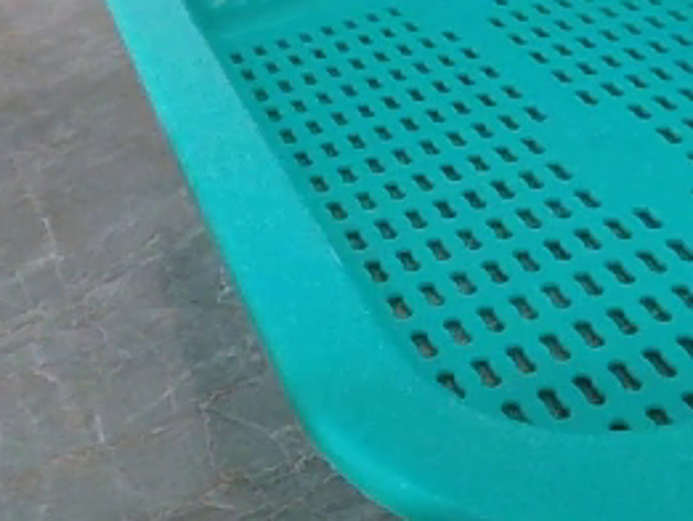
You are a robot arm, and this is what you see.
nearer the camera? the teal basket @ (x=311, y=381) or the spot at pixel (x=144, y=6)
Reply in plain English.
The teal basket @ (x=311, y=381), it seems.
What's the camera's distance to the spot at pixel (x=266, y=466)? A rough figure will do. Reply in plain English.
It's roughly 24 centimeters from the lens.
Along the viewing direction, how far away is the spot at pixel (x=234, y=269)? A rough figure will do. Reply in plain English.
The camera is 13 centimeters from the spot at pixel (x=234, y=269).
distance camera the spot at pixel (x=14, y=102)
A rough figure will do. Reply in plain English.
Estimated at 38 centimeters.
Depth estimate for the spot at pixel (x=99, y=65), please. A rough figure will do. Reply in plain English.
It's 39 centimeters away.
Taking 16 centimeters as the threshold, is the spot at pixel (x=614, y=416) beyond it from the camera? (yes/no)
Yes.
